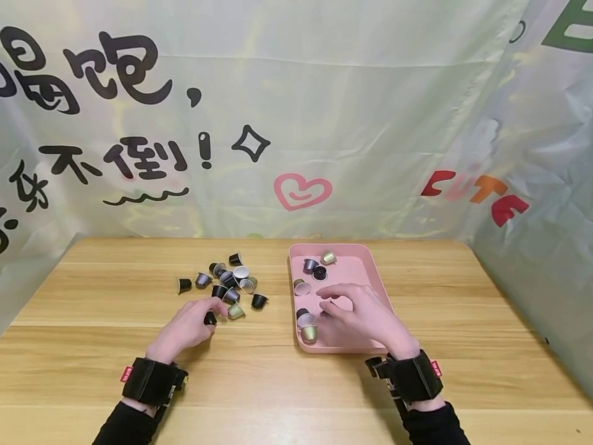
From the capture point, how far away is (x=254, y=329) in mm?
546

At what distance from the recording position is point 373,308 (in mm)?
424

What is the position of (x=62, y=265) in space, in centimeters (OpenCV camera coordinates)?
(-55.2, 11.4, 63.4)

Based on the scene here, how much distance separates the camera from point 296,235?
0.758 m

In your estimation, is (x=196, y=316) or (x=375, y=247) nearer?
(x=196, y=316)

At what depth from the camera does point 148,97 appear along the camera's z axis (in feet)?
1.463

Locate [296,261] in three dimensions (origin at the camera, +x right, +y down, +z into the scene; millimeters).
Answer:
(0, 101, 682)

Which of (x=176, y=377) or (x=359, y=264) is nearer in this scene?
(x=176, y=377)

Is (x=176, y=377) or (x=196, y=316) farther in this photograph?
(x=196, y=316)

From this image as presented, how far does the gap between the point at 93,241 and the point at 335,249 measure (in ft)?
2.036

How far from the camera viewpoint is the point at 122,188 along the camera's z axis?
0.587 meters

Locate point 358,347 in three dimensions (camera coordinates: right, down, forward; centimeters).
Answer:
(11.0, 25.0, 53.5)

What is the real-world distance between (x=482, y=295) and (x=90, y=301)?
83.0cm

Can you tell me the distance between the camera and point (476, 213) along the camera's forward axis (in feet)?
2.371

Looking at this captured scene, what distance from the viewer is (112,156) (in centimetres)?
52.8

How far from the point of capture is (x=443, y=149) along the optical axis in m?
0.581

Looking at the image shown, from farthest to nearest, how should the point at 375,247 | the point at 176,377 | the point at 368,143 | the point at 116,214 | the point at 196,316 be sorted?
the point at 375,247
the point at 116,214
the point at 368,143
the point at 196,316
the point at 176,377

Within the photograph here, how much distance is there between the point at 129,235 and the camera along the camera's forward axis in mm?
723

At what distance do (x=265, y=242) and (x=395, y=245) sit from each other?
338 millimetres

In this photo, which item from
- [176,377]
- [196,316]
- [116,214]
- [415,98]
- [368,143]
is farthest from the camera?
[116,214]

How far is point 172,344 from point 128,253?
1.267 ft

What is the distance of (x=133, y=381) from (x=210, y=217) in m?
0.404

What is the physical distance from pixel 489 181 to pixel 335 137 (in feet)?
1.222
